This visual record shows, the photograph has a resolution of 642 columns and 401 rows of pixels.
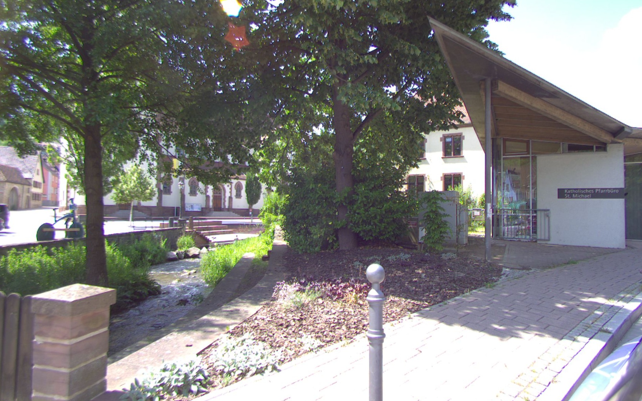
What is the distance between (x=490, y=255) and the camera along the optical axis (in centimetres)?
776

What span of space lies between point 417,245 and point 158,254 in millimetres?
15767

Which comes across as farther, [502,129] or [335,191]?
[502,129]

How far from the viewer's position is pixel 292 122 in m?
14.9

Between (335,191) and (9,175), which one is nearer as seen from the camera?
(335,191)

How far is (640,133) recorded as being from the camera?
1152 centimetres

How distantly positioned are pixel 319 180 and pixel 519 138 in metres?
7.28

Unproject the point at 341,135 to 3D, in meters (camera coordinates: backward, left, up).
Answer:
(-10.04, -0.57, 1.77)

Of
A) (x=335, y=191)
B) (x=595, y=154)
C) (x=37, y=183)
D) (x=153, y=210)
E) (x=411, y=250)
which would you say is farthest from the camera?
(x=37, y=183)

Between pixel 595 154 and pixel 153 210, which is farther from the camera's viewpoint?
pixel 153 210

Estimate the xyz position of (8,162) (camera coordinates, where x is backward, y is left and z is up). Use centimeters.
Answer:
(-6686, 5923, 702)

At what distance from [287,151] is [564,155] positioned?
10024mm

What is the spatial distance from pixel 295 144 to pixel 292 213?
5.44 metres

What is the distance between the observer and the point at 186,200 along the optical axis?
54.6 m

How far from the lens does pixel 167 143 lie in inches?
496

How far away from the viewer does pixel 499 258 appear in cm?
795

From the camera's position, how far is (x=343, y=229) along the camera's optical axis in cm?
990

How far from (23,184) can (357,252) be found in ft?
257

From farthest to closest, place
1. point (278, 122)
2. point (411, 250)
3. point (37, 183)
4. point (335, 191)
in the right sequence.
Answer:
point (37, 183), point (278, 122), point (335, 191), point (411, 250)

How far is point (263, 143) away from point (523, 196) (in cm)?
959

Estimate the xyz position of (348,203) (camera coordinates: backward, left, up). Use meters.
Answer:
(-9.71, -0.74, -0.07)

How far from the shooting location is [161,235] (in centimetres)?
2349

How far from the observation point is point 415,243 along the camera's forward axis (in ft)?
33.6
